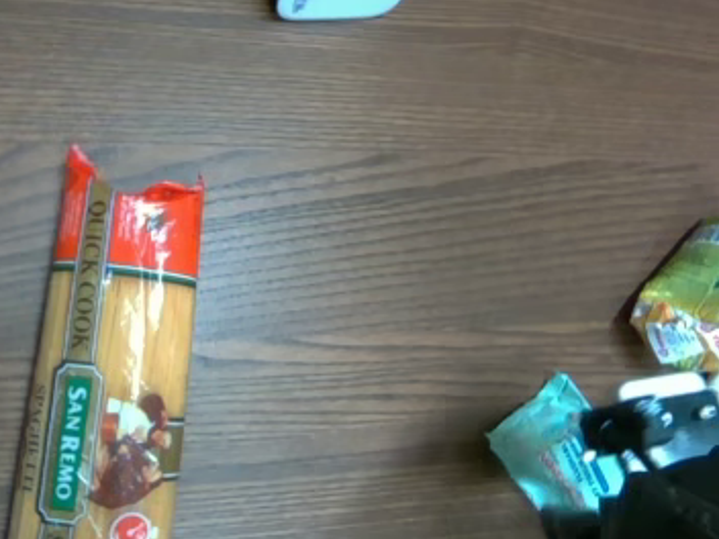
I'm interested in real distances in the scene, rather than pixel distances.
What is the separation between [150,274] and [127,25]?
6.56 inches

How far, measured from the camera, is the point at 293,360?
407mm

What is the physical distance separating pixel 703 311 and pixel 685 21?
25.9cm

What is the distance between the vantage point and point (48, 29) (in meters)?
0.377

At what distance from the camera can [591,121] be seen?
0.532m

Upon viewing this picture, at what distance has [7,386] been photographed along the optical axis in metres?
0.337

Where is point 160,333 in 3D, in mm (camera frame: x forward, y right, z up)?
(346, -108, -35)

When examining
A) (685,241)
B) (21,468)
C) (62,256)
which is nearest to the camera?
(21,468)

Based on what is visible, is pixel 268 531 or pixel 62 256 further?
pixel 268 531

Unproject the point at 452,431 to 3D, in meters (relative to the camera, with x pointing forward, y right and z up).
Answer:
(0.443, 0.058, -0.105)

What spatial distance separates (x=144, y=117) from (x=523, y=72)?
28.4 centimetres

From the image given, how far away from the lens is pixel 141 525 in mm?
321

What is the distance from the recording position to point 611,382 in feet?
1.640

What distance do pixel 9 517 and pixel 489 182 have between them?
1.220 ft

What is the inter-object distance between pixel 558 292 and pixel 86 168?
1.083 feet

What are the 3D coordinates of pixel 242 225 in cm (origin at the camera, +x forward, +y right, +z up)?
(40.7, -7.4, 2.7)

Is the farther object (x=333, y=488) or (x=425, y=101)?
(x=425, y=101)

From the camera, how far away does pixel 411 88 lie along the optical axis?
0.473 m

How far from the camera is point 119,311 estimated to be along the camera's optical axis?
33.6cm

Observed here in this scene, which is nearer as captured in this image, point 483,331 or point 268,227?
point 268,227

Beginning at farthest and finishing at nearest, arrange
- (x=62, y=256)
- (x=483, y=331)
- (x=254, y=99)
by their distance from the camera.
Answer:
(x=483, y=331) → (x=254, y=99) → (x=62, y=256)

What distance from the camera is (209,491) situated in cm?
37.3

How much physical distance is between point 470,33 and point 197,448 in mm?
349
